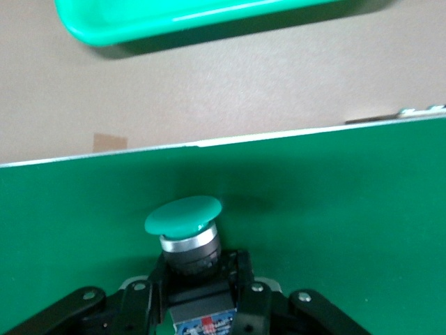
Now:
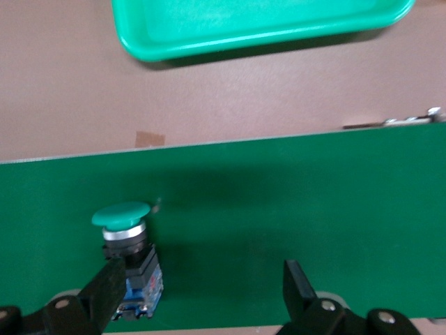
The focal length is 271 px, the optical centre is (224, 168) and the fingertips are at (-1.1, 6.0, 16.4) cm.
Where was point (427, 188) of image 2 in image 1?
out of view
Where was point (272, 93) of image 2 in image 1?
[254, 82]
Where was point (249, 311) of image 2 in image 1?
out of view
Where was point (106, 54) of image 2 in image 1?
[53, 41]
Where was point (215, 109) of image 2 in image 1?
[186, 105]
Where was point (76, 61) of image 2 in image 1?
[18, 50]
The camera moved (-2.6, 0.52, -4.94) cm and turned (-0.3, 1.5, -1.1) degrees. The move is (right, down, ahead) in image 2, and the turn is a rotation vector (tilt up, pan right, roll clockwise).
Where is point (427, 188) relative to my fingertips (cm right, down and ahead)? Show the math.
Same point in image 1: out of view, so can't triangulate
Depth by eye ≈ 19.2 cm
Right of the camera ≈ 14.6 cm
Down from the camera ≈ 1.4 cm
From the fingertips = (right, down, depth) - fingertips = (14.6, 1.4, 19.2) - (-1.1, 6.0, 16.4) = (15.7, -4.6, 2.8) cm
Between the fingers? no
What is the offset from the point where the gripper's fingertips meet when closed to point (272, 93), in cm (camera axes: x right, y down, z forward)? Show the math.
Same point in image 1: (254, 82)
Lens distortion: small
With the camera's turn undone = (254, 82) rotated by (0.3, -1.5, 1.1) degrees = (249, 81)
Shift in x = 249 - 272 = -23 px
Pixels from centre = 249 - 224 = 25 px
Depth = (focal length * move right - pixels from centre * move ahead) / shift = (271 * (-2.6) - 25 * (-4.94)) / (-23) = (-704.6 - (-123.5)) / (-23) = -581.1 / (-23) = 25.3 cm
Right of the camera = (x - centre x) * depth / focal length = (272 - 224) * 25.3 / 271 = 4.5 cm
Down from the camera = (y - centre y) * depth / focal length = (93 - 168) * 25.3 / 271 = -7.0 cm
From the fingertips = (right, down, depth) - fingertips = (4.5, -7.0, 25.3) - (-1.1, 6.0, 16.4) = (5.6, -13.0, 8.9) cm
Between the fingers? no
